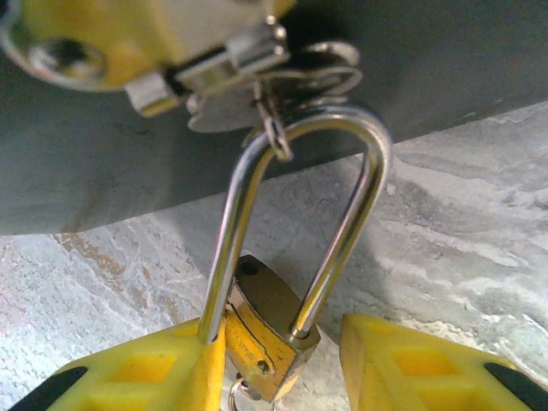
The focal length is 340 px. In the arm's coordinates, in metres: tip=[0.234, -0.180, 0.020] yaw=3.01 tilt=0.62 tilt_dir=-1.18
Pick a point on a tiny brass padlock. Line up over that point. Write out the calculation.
Tiny brass padlock: at (269, 357)
Where the gripper would land: (282, 332)
Error right in the picture ≈ 0.001 m
Error up in the picture ≈ -0.003 m
Picture right, in the arm's axes = (cos(yaw), sin(yaw)) = (cos(3.01), sin(3.01)) = (-0.991, 0.131)
Picture up, in the arm's axes = (-sin(yaw), cos(yaw)) = (-0.131, -0.991)
Move = error right × picture right + error up × picture up = 0.001 × (-0.991, 0.131) + (-0.003) × (-0.131, -0.991) = (-0.001, 0.003) m
Goal = tip + move = (0.234, -0.180) + (-0.001, 0.003) = (0.233, -0.177) m
Distance to move = √((-0.001)² + 0.003²) = 0.003 m
Already lined up (within 0.02 m)? 0.003 < 0.02, so yes
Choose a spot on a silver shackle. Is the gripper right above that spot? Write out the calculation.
Silver shackle: at (326, 113)
Where the gripper would land: (282, 332)
Error right in the picture ≈ 0.025 m
Error up in the picture ≈ 0.042 m
Picture right, in the arm's axes = (cos(yaw), sin(yaw)) = (cos(3.01), sin(3.01)) = (-0.991, 0.131)
Picture up, in the arm's axes = (-sin(yaw), cos(yaw)) = (-0.131, -0.991)
Move = error right × picture right + error up × picture up = 0.025 × (-0.991, 0.131) + 0.042 × (-0.131, -0.991) = (-0.030, -0.038) m
Goal = tip + move = (0.234, -0.180) + (-0.030, -0.038) = (0.204, -0.218) m
Distance to move = √((-0.030)² + (-0.038)²) = 0.048 m
Lined up (within 0.02 m)? 0.048 ≥ 0.02, so no
